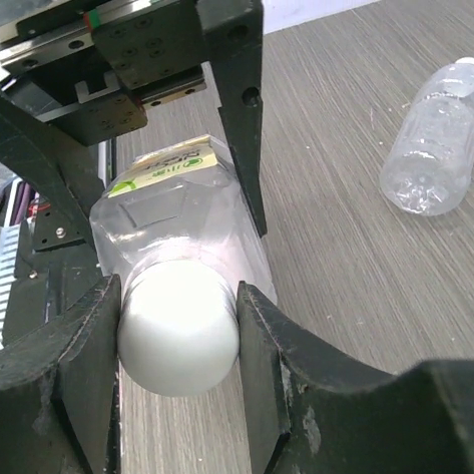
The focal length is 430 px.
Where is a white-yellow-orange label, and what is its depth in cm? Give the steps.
Pixel: (186, 157)
Edge pixels: (119, 178), (213, 149)
Span in pixels = sqrt((213 - 119)**2 + (178 - 149)**2) = 98 px
True span ~ 4.8 cm
Depth = focal length * true span / span in pixels = 430 * 4.8 / 98 = 21.1 cm
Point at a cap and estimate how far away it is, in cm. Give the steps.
Pixel: (177, 331)
Edge pixels: (177, 261), (177, 396)
Span in pixels = 396 - 261 = 135 px
True span ~ 4.2 cm
Depth = focal length * true span / span in pixels = 430 * 4.2 / 135 = 13.4 cm
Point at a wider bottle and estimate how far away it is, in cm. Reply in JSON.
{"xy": [177, 243], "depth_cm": 15.9}
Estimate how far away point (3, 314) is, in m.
0.419
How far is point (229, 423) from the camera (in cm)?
30.8
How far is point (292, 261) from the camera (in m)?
0.381
